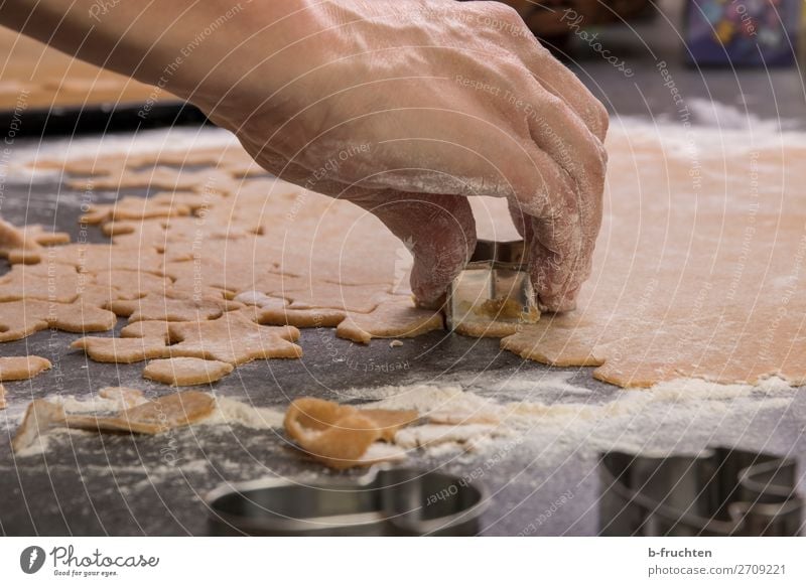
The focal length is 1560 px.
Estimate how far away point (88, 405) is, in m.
0.458
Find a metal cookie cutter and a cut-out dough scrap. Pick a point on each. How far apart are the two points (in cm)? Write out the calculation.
Metal cookie cutter: pixel (350, 505), depth ~ 41.1 cm
Cut-out dough scrap: pixel (120, 421), depth ~ 44.0 cm
Gap in the image plane ~ 6.9 cm
Depth gap = 44.0 - 41.1 = 2.9 cm
Total distance = sqrt(gap in the image plane**2 + depth gap**2) = sqrt(6.9**2 + 2.9**2) = 7.5 cm
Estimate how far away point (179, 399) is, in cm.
45.4
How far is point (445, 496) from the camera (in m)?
0.411
